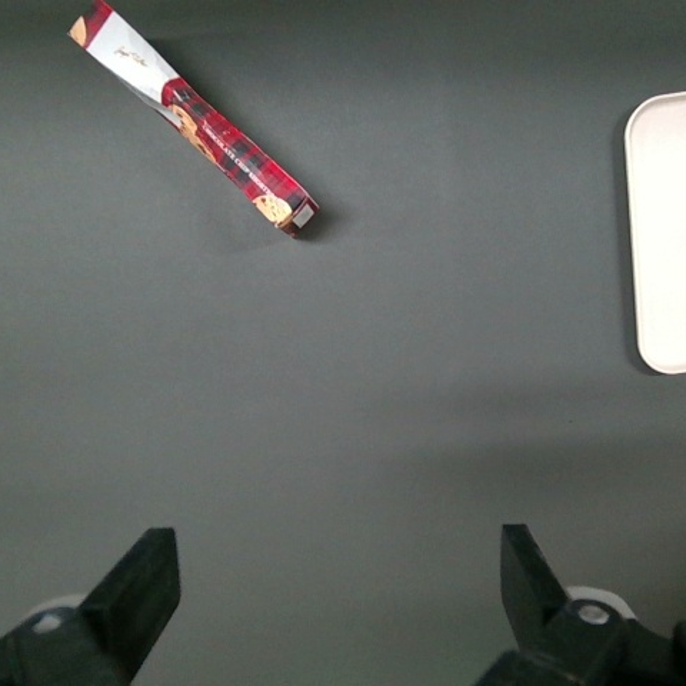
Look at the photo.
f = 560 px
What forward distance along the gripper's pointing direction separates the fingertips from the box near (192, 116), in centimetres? It's 33.3 centimetres.
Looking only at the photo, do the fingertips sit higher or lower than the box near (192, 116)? In the photo, the fingertips appear lower than the box near (192, 116).
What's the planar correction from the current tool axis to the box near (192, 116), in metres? It's 0.138 metres to the left and 0.195 metres up.
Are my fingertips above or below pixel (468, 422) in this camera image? In the camera image, the fingertips are below pixel (468, 422).
